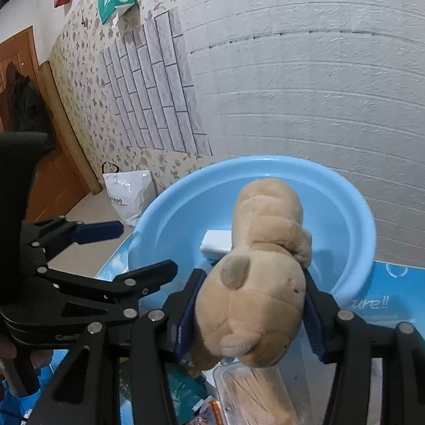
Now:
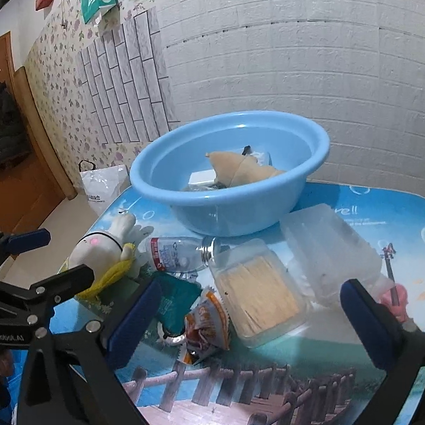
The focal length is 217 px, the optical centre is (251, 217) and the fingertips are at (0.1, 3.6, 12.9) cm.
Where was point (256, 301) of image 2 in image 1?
[257, 409]
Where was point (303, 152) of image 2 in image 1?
[340, 230]
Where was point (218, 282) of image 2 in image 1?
[222, 384]
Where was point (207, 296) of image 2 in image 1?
[209, 403]
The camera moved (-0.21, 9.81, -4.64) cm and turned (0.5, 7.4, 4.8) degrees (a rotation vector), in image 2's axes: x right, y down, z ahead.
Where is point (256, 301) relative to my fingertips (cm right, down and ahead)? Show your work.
Match in image 1: (257, 409)
Lens distortion: too large to triangulate
Estimated depth ≈ 17.9 cm
Right of the camera ≈ 0.5 cm
Down from the camera ≈ 7.3 cm
From the fingertips = (right, down, depth) − fingertips = (0.5, 7.3, 17.9) − (0.1, 3.6, 12.9) = (0.4, 3.7, 5.0) cm
Would the fingertips close on that exact spot? no
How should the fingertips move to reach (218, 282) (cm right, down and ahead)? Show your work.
Match in image 1: (222, 384)
Lens distortion: too large to triangulate
Estimated depth ≈ 20.3 cm
Right of the camera ≈ -3.2 cm
Down from the camera ≈ 6.4 cm
From the fingertips = (right, down, depth) − fingertips = (-3.2, 6.4, 20.3) − (0.1, 3.6, 12.9) = (-3.3, 2.8, 7.4) cm
Would the fingertips close on that exact spot? no
